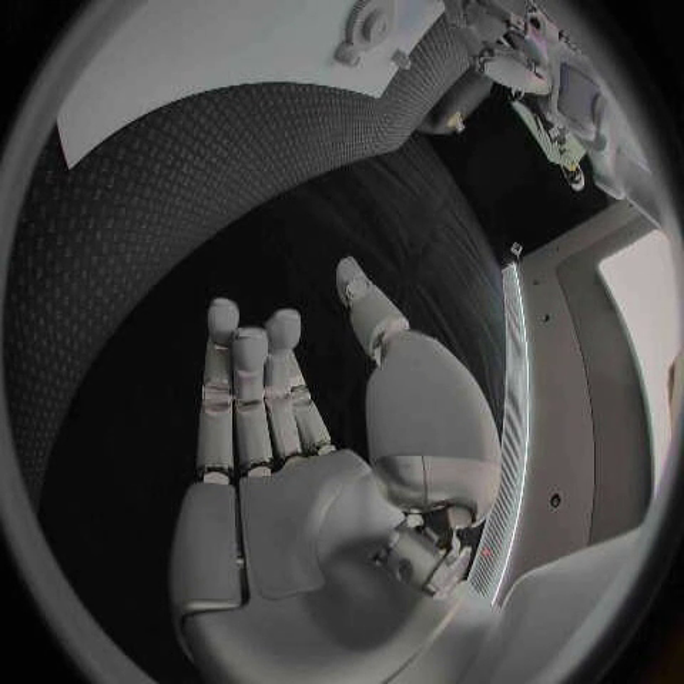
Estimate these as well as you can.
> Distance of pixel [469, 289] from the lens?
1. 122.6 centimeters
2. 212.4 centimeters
1
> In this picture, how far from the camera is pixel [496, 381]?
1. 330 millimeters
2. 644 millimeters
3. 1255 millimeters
3
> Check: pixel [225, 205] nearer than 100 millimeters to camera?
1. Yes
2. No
2
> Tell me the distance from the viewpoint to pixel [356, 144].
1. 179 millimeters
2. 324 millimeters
2
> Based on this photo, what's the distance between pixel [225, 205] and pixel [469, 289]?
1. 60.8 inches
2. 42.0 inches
1
